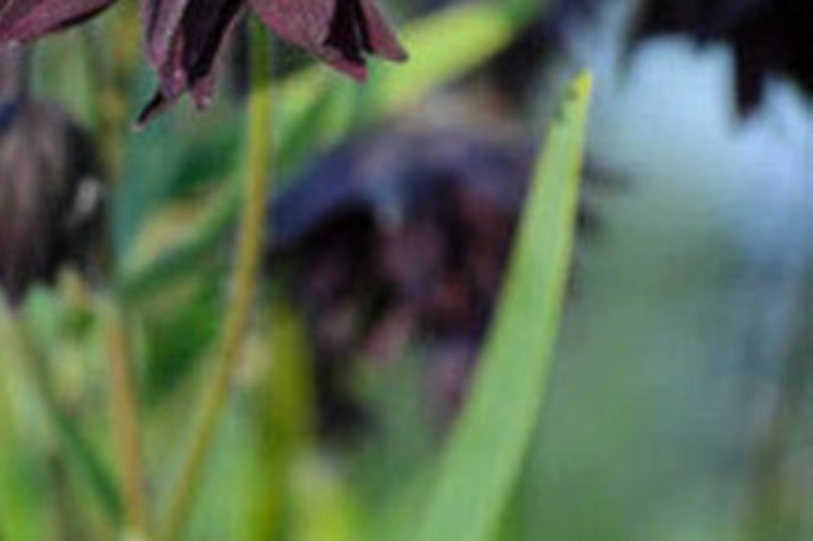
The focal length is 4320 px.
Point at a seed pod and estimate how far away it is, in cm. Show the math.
Pixel: (32, 194)
Opposite edges: (25, 99), (38, 283)
Span in pixels = sqrt((38 - 25)^2 + (283 - 99)^2) = 184 px
Real span ≈ 1.6 cm
Depth = focal length * real span / span in pixels = 4320 * 1.6 / 184 = 37.6 cm
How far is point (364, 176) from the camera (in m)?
0.444
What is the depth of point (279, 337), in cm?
46.4
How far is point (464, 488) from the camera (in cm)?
39.7
